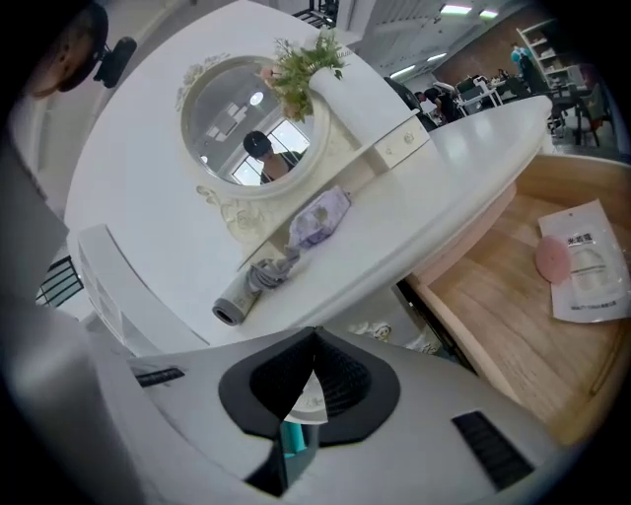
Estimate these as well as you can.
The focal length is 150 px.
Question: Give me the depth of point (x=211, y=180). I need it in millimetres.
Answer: I'd estimate 431 mm.

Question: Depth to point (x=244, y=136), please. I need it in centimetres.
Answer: Around 41.0 cm.

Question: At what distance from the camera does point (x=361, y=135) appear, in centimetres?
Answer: Point (x=361, y=135) sits about 32.8 cm away.

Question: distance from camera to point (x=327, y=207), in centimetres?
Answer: Around 27.9 cm.

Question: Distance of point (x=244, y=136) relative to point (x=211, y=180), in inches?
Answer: Best guess: 7.5 in.

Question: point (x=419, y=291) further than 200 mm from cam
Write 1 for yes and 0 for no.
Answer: 0

